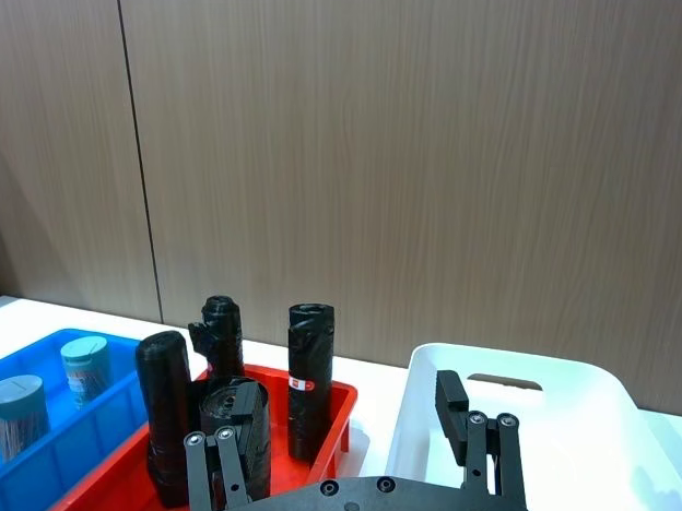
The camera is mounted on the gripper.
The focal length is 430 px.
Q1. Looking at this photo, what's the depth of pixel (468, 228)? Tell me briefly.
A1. 54.4 cm or so.

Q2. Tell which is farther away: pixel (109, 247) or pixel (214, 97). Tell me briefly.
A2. It would be pixel (109, 247).

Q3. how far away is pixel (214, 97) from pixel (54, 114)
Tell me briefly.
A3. About 29.6 cm.

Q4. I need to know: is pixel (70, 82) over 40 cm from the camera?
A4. Yes

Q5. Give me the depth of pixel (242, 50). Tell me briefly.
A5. The camera is 56.3 cm from pixel (242, 50).

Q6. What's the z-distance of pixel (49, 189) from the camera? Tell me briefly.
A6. Somewhere near 72.9 cm.

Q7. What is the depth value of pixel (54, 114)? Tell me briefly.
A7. The camera is 67.9 cm from pixel (54, 114).

